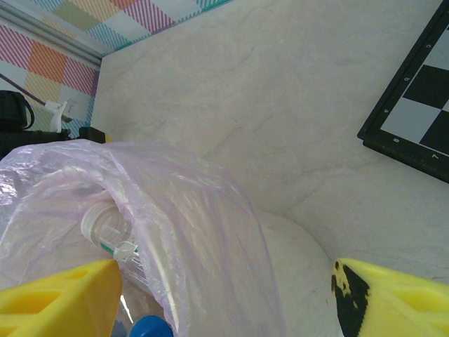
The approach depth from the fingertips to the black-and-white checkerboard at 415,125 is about 8.6 inches.
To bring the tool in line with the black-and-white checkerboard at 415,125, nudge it right.
